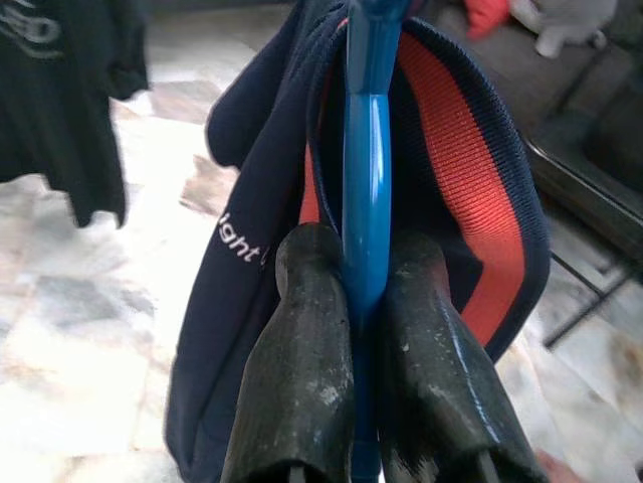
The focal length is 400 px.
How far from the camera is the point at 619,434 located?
0.960 metres

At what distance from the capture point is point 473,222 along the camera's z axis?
10.8cm

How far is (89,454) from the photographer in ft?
2.295

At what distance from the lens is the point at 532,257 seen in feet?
0.347

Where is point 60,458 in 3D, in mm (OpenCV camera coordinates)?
(-448, 365, 686)

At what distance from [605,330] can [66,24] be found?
1.422 meters

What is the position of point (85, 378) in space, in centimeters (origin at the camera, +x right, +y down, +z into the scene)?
(-45.4, 25.7, 76.8)

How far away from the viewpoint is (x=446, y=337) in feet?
0.199

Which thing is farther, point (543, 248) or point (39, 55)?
point (39, 55)

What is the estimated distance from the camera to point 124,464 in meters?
0.703

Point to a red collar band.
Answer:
(457, 170)

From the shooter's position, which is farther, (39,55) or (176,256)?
(176,256)

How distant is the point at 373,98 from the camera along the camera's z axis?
0.244ft

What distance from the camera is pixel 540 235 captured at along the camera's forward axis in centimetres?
10.4

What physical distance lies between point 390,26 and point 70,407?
883mm

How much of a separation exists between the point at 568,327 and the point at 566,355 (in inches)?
2.99

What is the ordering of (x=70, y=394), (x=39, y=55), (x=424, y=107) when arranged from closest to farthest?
1. (x=424, y=107)
2. (x=39, y=55)
3. (x=70, y=394)

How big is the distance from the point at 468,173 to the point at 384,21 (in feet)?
0.156
